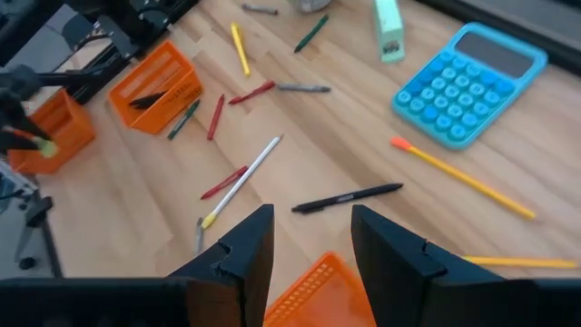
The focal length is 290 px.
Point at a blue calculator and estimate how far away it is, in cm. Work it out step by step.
Pixel: (487, 64)
Edges: (422, 129), (513, 38)
Size in pixels = √((513 − 422)² + (129 − 38)²) = 129 px
True size ≈ 16.1 cm
Depth = focal length × true size ÷ size in pixels = 290 × 16.1 ÷ 129 = 36.2 cm
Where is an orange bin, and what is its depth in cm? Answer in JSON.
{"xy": [164, 74], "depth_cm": 56.3}
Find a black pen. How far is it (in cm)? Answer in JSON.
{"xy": [315, 205], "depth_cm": 38.6}
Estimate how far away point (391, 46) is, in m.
0.424
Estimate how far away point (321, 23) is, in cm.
50.4
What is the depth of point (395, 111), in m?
0.404
